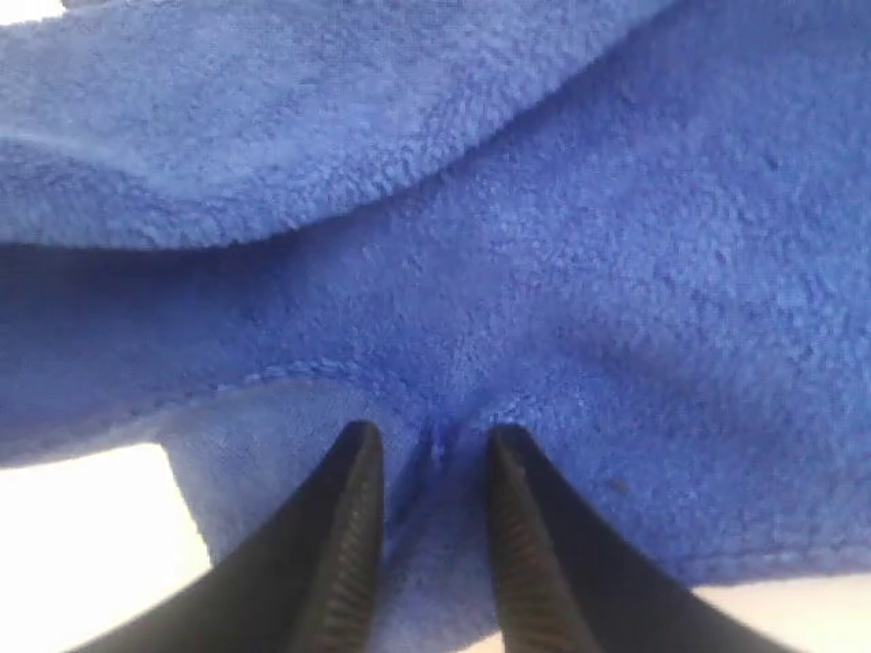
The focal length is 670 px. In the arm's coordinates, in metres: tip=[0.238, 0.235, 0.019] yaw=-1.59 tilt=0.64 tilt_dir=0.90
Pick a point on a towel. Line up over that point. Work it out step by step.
Towel: pixel (545, 206)
Spot straight below the gripper: (431, 475)
Gap right in the image ≈ 0.020 m
Gap up in the image ≈ 0.047 m
Image right, in the arm's axes = (cos(yaw), sin(yaw)) = (cos(-1.59), sin(-1.59)) = (-0.019, -1.000)
Image up, in the arm's axes = (-sin(yaw), cos(yaw)) = (1.000, -0.019)
Move = gap right × image right + gap up × image up = 0.020 × (-0.019, -1.000) + 0.047 × (1.000, -0.019) = (0.047, -0.021) m
Goal = tip + move = (0.238, 0.235) + (0.047, -0.021) = (0.285, 0.214) m
Distance to move = √(0.047² + (-0.021)²) = 0.051 m
Lined up to begin with (within 0.02 m)? 0.051 ≥ 0.02, so no
